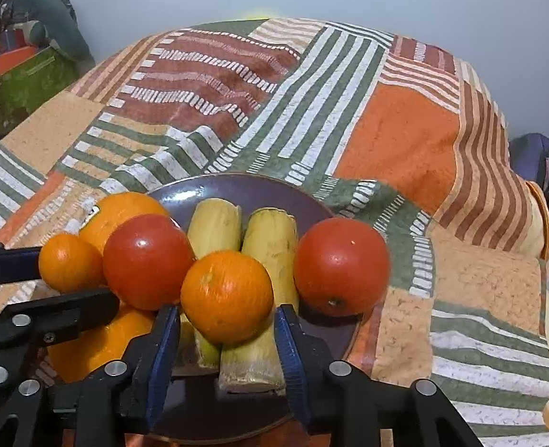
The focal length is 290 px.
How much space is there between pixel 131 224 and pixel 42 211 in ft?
0.677

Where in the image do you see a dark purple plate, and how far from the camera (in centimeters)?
(281,198), 22.0 centimeters

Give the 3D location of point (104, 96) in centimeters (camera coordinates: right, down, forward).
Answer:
(-21.8, -17.5, 31.8)

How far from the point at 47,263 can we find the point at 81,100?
1.033 ft

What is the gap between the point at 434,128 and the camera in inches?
10.83

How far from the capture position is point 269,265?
0.148 m

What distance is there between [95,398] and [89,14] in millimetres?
1584

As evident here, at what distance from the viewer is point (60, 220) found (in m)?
0.235

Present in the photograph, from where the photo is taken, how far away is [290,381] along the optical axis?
0.275ft

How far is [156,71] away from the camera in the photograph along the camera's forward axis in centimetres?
32.5

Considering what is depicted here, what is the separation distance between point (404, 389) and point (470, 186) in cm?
24.1

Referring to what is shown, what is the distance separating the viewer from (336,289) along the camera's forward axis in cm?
13.1

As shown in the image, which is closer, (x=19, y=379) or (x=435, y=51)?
(x=19, y=379)

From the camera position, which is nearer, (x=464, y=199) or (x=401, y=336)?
(x=401, y=336)

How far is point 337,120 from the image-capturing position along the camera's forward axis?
29.0 centimetres

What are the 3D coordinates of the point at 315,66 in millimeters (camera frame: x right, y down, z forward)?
(61, -203, 345)

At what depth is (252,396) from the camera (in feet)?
0.422

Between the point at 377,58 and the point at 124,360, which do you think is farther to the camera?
the point at 377,58
